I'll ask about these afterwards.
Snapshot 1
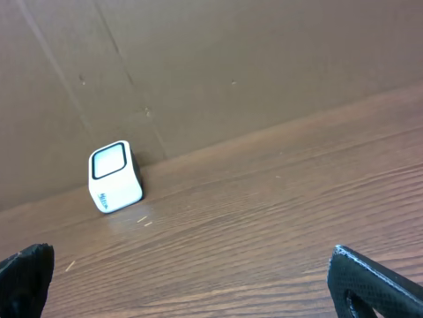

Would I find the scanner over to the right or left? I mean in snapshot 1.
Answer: left
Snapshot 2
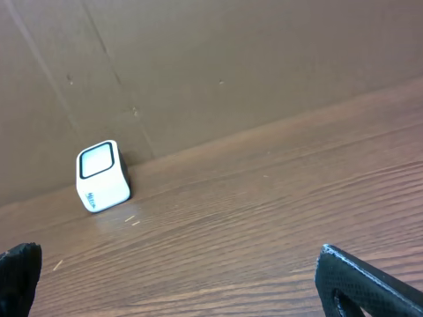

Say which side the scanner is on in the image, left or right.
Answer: left
